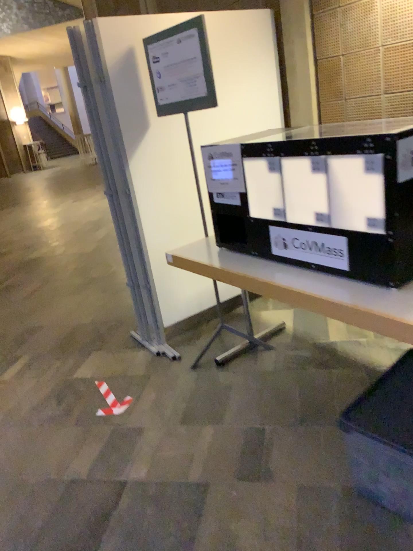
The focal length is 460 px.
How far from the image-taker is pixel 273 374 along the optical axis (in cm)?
253

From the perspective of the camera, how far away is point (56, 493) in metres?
1.95

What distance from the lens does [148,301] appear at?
2811mm

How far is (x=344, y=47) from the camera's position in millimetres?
2654

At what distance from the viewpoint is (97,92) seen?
247cm

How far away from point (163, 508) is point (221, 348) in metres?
1.22

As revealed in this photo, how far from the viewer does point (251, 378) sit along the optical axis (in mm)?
2523

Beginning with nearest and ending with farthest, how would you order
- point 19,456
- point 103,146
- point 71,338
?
point 19,456
point 103,146
point 71,338

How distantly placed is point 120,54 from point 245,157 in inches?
39.5

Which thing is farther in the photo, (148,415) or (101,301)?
(101,301)

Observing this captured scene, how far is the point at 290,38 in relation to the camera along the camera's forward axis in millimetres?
2893

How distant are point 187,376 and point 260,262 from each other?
3.14 ft

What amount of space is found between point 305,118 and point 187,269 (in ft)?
4.96

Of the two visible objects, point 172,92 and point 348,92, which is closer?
point 172,92

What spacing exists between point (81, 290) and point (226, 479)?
2902 millimetres

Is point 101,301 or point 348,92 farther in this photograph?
point 101,301

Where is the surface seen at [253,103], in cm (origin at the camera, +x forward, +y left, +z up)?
(297, -31, 108)

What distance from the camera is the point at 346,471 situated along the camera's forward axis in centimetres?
180

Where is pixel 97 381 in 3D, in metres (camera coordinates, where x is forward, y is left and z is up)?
(2.76, 0.66, -0.68)

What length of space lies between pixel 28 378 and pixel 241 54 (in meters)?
2.46

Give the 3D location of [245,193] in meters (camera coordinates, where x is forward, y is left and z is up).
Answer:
(2.03, -0.18, 0.34)

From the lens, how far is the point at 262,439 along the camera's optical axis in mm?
2051

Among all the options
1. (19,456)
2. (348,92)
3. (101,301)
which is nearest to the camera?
(19,456)
